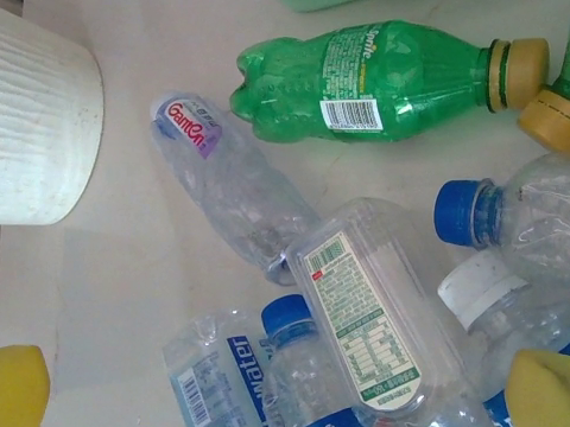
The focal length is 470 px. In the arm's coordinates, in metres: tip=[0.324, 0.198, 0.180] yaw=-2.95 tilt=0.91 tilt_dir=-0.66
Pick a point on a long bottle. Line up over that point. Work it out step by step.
Long bottle: at (232, 186)
Spot straight below the gripper: (475, 328)
Error right in the picture ≈ -0.133 m
Error up in the picture ≈ 0.075 m
Picture right, in the arm's axes = (cos(yaw), sin(yaw)) = (cos(-2.95), sin(-2.95)) = (-0.982, -0.190)
Picture up, in the arm's axes = (-sin(yaw), cos(yaw)) = (0.190, -0.982)
Move = error right × picture right + error up × picture up = -0.133 × (-0.982, -0.190) + 0.075 × (0.190, -0.982) = (0.145, -0.048) m
New position = tip + move = (0.324, 0.198) + (0.145, -0.048) = (0.469, 0.150) m
Length of the move = √(0.145² + (-0.048)²) = 0.153 m
Already lined up (within 0.02 m)? 0.153 ≥ 0.02, so no
